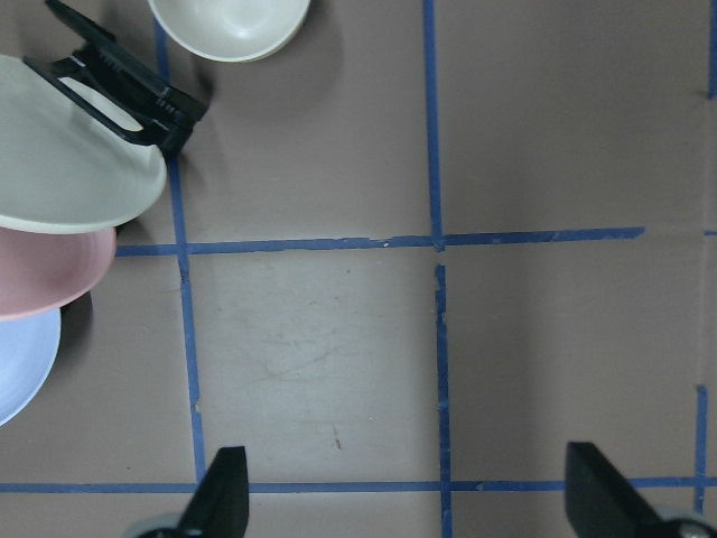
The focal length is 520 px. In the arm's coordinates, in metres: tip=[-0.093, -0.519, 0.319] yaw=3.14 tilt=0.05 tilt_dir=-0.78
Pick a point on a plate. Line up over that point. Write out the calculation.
Plate: at (73, 178)
Where the gripper would land: (391, 305)
Error right in the image ≈ -0.243 m
Error up in the image ≈ 0.116 m
Image right, in the arm's axes = (cos(yaw), sin(yaw)) = (cos(3.14), sin(3.14)) = (-1.000, 0.002)
Image up, in the arm's axes = (-sin(yaw), cos(yaw)) = (-0.002, -1.000)
Move = error right × image right + error up × image up = -0.243 × (-1.000, 0.002) + 0.116 × (-0.002, -1.000) = (0.243, -0.116) m
Target = tip + move = (-0.093, -0.519) + (0.243, -0.116) = (0.150, -0.635) m
Distance to move = √(0.243² + (-0.116)²) = 0.269 m
Lined up before the move (within 0.02 m)? 0.269 ≥ 0.02, so no
